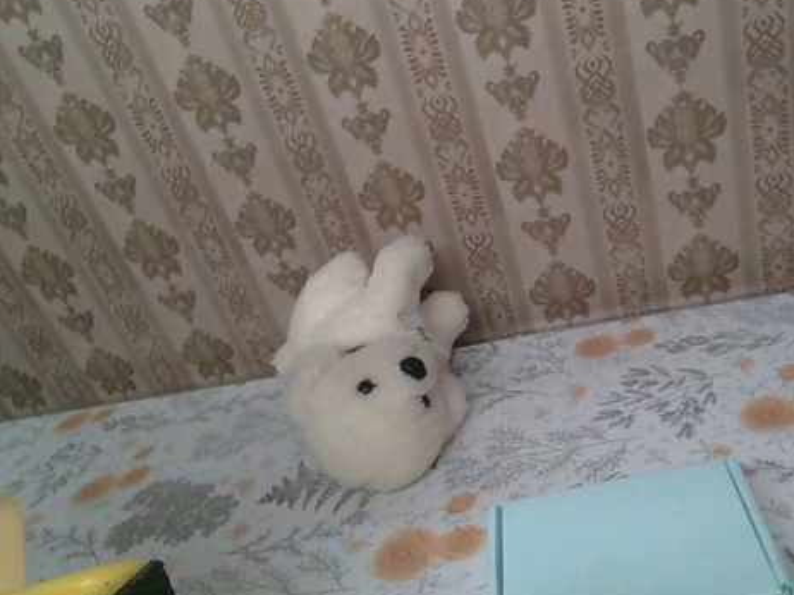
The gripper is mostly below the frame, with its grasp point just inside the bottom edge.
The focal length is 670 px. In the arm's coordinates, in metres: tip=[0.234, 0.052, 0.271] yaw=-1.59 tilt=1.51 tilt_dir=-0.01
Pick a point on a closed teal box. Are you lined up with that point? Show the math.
Closed teal box: pixel (640, 573)
Where the gripper would land if it went straight down: below the image
Error right in the image ~ 0.019 m
Error up in the image ~ 0.183 m
Image right, in the arm's axes = (cos(yaw), sin(yaw)) = (cos(-1.59), sin(-1.59)) = (-0.019, -1.000)
Image up, in the arm's axes = (-sin(yaw), cos(yaw)) = (1.000, -0.019)
Move = error right * image right + error up * image up = 0.019 * (-0.019, -1.000) + 0.183 * (1.000, -0.019) = (0.183, -0.022) m
New position = tip + move = (0.234, 0.052) + (0.183, -0.022) = (0.417, 0.030) m
Length of the move = sqrt(0.183**2 + (-0.022)**2) = 0.184 m
Lined up (within 0.02 m)? 0.184 >= 0.02, so no
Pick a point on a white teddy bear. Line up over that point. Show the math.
White teddy bear: pixel (370, 370)
Where the gripper would land if it went straight down: below the image
Error right in the image ~ -0.140 m
Error up in the image ~ 0.366 m
Image right, in the arm's axes = (cos(yaw), sin(yaw)) = (cos(-1.59), sin(-1.59)) = (-0.019, -1.000)
Image up, in the arm's axes = (-sin(yaw), cos(yaw)) = (1.000, -0.019)
Move = error right * image right + error up * image up = -0.140 * (-0.019, -1.000) + 0.366 * (1.000, -0.019) = (0.369, 0.133) m
New position = tip + move = (0.234, 0.052) + (0.369, 0.133) = (0.603, 0.185) m
Length of the move = sqrt(0.369**2 + 0.133**2) = 0.392 m
Lined up already (within 0.02 m)? 0.392 >= 0.02, so no
